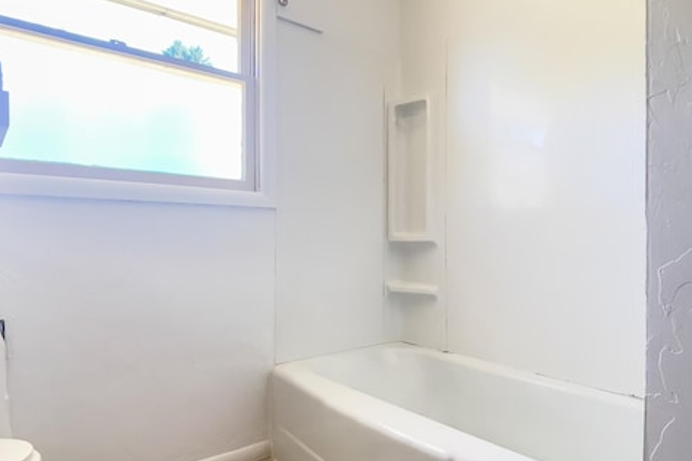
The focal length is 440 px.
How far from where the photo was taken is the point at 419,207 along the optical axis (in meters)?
2.40

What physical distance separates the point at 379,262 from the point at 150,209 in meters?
1.19

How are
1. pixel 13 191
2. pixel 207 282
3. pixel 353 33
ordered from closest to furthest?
pixel 13 191, pixel 207 282, pixel 353 33

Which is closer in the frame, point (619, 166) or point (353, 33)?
point (619, 166)

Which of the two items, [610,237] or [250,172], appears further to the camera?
[250,172]

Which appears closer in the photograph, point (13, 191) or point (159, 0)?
point (13, 191)

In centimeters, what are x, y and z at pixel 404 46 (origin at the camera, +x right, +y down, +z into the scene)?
(34, -105, 250)

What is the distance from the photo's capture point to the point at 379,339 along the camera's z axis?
2.43 meters

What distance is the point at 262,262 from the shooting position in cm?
206

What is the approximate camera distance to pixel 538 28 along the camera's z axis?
1830mm

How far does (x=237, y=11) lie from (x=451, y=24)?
1049 mm

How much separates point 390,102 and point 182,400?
1805mm

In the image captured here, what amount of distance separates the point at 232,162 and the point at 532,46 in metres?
1.43

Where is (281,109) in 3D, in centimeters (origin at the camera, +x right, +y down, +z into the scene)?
(-30, -57, 213)

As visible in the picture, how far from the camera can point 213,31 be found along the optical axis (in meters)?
2.08

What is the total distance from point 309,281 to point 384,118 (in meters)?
1.01

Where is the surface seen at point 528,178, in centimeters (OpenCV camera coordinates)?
(80, -23, 186)

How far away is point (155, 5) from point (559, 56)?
170cm

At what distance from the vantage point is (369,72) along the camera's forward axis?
2.42m

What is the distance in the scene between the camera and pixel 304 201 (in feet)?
7.21

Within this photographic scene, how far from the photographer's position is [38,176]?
5.19ft

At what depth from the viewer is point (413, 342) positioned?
2409mm

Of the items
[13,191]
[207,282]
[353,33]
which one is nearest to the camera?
[13,191]
